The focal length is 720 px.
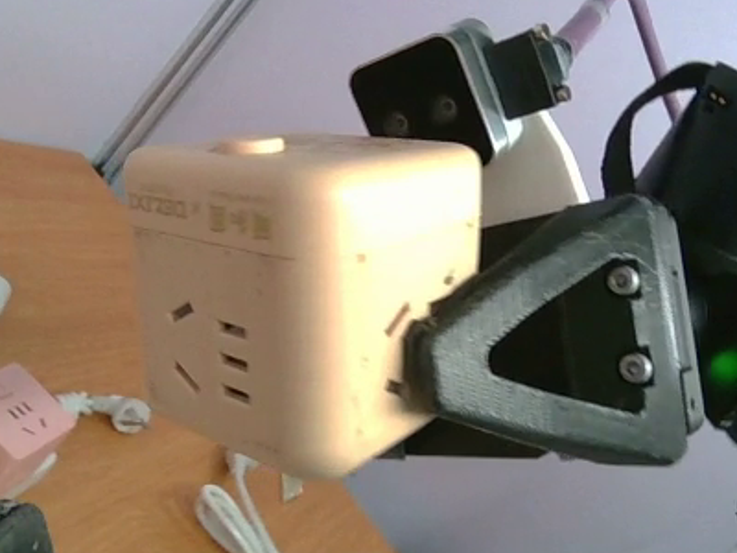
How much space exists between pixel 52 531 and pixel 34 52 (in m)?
0.511

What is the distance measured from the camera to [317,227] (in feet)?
0.381

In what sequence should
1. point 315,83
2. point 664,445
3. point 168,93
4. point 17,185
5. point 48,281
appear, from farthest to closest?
point 168,93 → point 315,83 → point 17,185 → point 48,281 → point 664,445

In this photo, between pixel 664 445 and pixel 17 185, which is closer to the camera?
pixel 664 445

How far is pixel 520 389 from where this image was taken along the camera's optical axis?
0.144 m

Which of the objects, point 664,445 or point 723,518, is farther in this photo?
point 723,518

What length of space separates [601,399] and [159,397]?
102 mm

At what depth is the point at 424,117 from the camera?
0.700ft

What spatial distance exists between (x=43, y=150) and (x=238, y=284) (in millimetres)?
860

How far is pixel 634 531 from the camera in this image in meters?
0.767

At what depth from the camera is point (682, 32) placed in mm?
726

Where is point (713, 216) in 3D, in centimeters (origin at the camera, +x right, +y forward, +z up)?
(12.1, 25.0, 2.1)

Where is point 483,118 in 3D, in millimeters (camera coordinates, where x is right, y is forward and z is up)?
(33, 204, 45)

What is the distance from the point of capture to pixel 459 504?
83.4cm

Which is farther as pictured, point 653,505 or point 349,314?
point 653,505

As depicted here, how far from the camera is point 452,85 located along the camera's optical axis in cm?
20.4

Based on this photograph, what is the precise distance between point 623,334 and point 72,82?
825 millimetres

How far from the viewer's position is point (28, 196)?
79.0 cm

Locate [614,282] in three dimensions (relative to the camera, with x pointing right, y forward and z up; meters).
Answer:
(0.058, 0.168, -0.002)

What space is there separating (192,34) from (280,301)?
2.883 feet

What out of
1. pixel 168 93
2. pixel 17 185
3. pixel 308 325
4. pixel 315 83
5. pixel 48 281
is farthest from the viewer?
pixel 168 93

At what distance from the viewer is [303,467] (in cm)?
12.8

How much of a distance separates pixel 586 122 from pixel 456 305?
2.212ft
